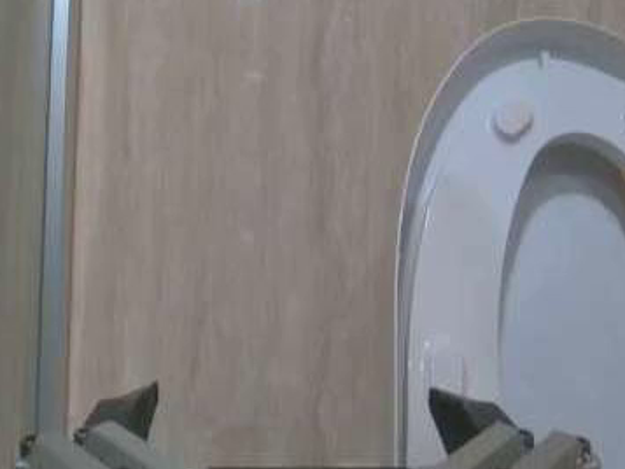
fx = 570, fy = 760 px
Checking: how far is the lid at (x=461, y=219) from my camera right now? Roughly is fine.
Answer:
About 54 cm.
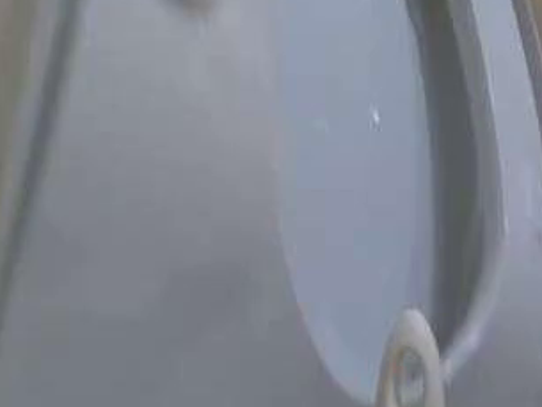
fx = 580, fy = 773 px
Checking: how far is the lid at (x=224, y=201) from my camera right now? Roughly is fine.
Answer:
About 25 cm.
